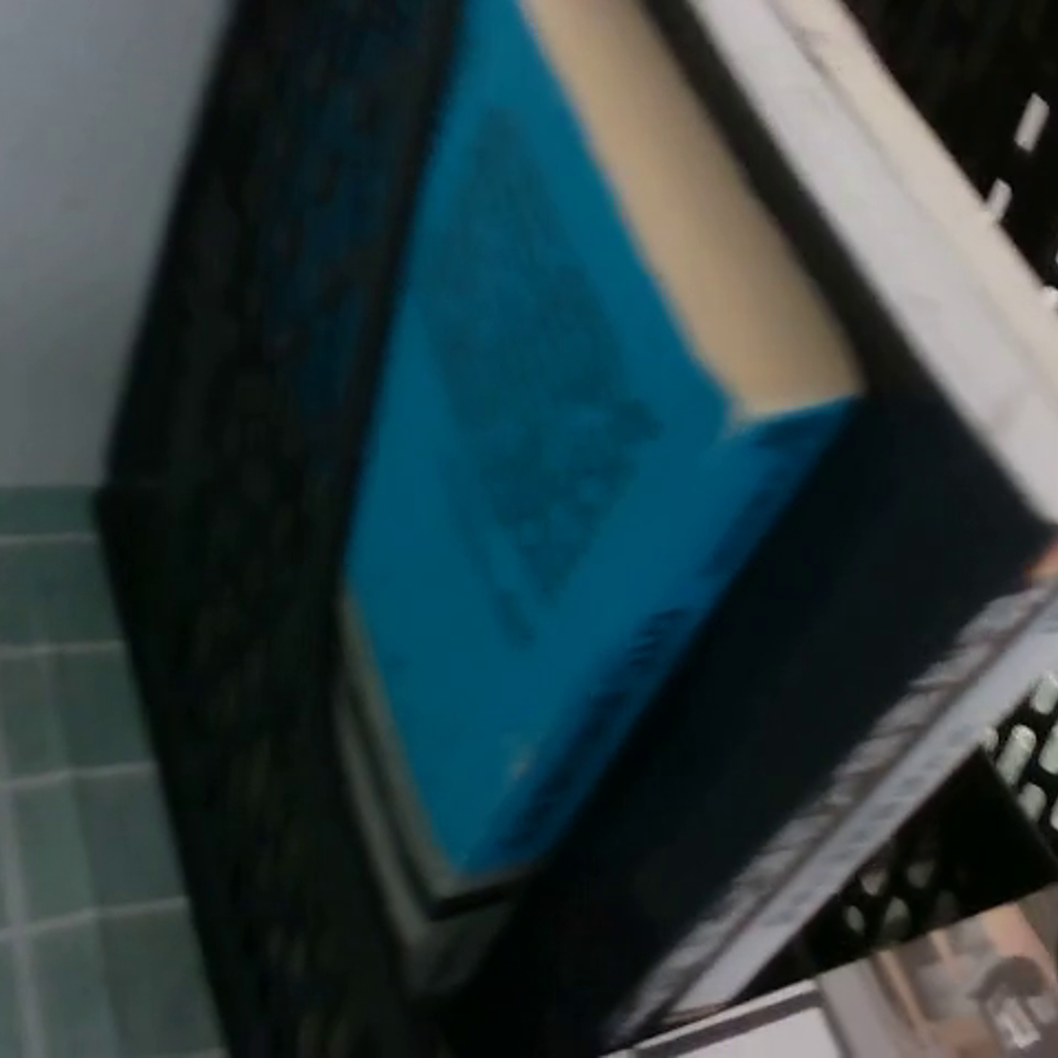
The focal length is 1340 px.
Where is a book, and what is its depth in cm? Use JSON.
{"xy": [620, 375], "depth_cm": 18.2}
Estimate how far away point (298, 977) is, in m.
0.303
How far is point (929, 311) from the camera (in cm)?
16.9
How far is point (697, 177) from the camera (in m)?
0.187
